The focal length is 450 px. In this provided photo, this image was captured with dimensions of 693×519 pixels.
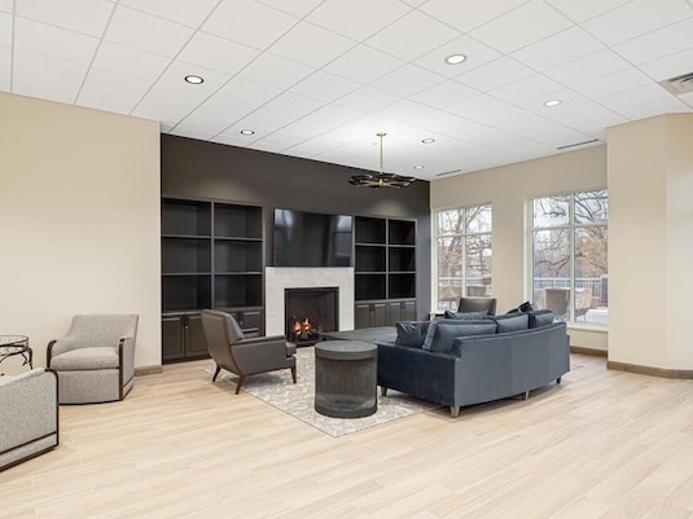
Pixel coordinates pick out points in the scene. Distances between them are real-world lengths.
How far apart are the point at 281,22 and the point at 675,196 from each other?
5.35 meters

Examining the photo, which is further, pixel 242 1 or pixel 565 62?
pixel 565 62

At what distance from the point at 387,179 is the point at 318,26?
262cm

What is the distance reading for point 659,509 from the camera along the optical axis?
106 inches

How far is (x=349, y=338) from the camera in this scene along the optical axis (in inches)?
209

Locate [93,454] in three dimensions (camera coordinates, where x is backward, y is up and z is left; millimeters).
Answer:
(-3260, -1485, 1919)

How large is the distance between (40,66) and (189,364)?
4.07 metres

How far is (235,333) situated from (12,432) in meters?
2.26

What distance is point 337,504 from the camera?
265 centimetres

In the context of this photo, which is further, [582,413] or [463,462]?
[582,413]

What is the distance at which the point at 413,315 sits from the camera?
30.7 feet

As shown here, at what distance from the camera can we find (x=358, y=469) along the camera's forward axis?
3126 millimetres

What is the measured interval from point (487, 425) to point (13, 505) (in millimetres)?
3606

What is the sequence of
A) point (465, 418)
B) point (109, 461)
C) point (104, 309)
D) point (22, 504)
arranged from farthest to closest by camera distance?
point (104, 309) > point (465, 418) > point (109, 461) > point (22, 504)

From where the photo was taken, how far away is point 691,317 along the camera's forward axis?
593 cm

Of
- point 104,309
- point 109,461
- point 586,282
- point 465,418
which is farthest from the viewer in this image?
point 586,282

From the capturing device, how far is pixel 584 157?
298 inches

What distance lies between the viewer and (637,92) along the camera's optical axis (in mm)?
5248

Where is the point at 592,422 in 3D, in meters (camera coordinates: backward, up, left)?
(-4.18, -1.49, -2.23)

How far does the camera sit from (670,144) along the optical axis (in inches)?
235

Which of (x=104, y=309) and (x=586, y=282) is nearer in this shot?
(x=104, y=309)

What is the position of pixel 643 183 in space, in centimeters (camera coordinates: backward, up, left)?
(-617, 100, -390)

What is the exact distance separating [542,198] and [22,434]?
26.7 ft
